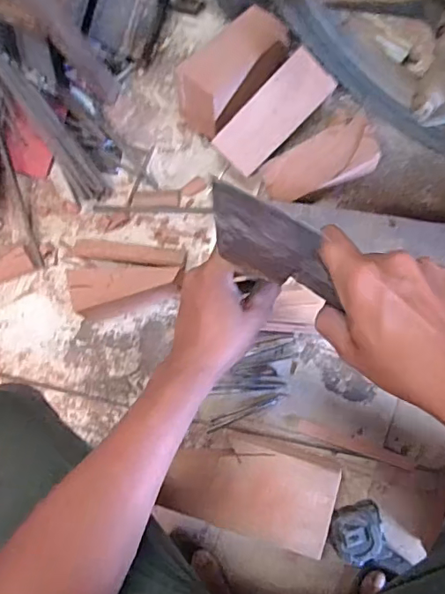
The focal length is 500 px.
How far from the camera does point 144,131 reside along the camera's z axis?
2.510 feet

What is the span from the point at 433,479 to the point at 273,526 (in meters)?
0.217

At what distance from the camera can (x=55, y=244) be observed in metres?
0.760

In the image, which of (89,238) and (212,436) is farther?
(89,238)

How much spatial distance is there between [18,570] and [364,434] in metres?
0.453

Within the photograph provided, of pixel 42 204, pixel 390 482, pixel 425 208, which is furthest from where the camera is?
pixel 42 204

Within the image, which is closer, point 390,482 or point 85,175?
point 390,482

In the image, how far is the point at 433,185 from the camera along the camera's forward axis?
0.691m

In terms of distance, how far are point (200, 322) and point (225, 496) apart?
0.297 meters

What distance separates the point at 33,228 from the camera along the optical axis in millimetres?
778

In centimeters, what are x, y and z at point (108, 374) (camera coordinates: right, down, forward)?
(-15.5, 11.1, 71.5)

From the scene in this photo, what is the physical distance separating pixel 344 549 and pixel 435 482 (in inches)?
5.73

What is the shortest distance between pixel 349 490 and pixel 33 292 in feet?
1.723

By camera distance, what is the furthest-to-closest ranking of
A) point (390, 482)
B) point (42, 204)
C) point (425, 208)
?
point (42, 204)
point (425, 208)
point (390, 482)

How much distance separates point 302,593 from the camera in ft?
2.044

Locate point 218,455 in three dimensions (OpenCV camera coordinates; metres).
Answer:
(-0.002, 0.193, 0.600)

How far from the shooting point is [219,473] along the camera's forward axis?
1.971ft

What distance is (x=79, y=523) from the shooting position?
0.340 meters

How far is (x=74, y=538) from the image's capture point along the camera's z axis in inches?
13.17

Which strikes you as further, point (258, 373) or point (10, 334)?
point (10, 334)

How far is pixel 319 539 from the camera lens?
574 mm

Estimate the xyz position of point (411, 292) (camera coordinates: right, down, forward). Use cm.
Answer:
(10.8, -0.2, 27.3)

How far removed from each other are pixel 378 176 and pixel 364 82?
0.415 ft
